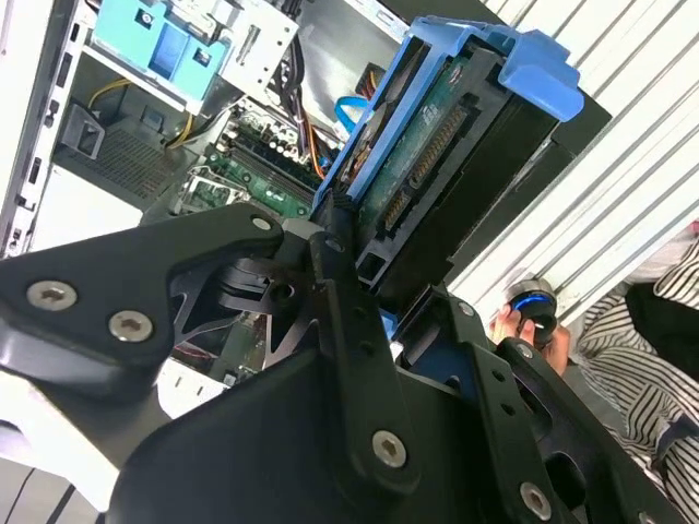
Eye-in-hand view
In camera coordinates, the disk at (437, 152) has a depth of 11.3 centimeters.
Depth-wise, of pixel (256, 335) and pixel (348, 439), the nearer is pixel (348, 439).
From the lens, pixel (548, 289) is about 58.1 centimeters away.
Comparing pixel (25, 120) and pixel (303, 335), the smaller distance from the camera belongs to pixel (303, 335).
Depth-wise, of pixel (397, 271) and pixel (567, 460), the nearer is pixel (567, 460).
